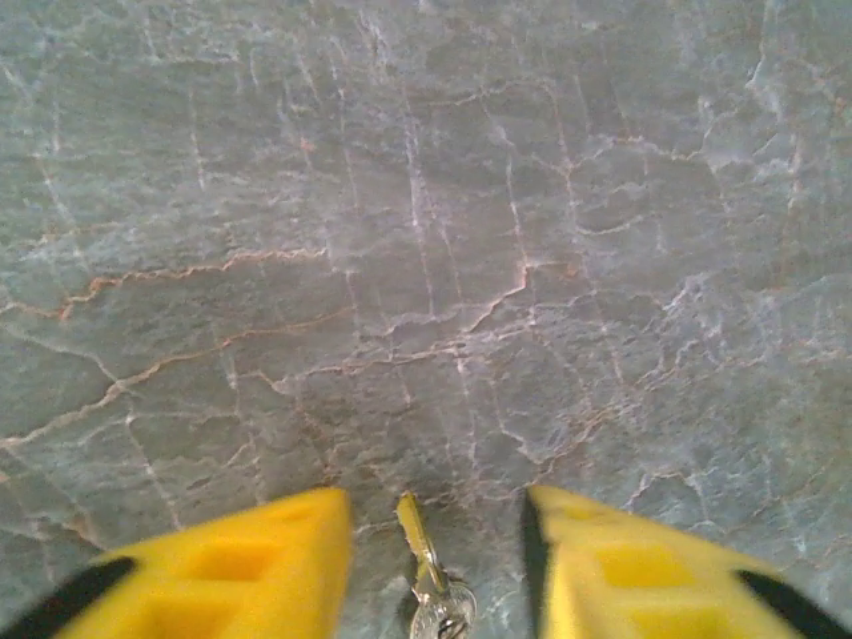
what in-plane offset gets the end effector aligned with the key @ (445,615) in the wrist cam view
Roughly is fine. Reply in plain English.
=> Adjust 0.00 m to the right and 0.03 m down.
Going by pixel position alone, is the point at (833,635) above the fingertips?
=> No.
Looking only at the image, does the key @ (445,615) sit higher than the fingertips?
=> No.
